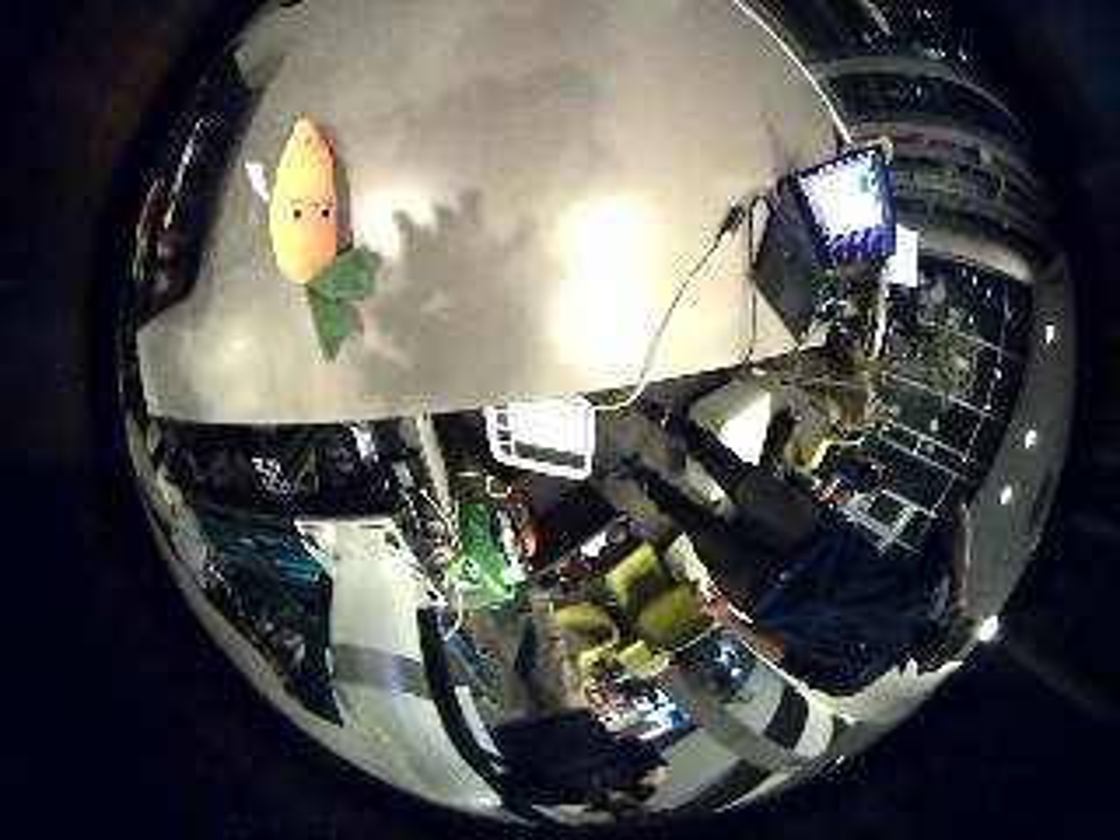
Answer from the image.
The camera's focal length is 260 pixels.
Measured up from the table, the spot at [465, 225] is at 0 mm.
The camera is 272 mm above the table.
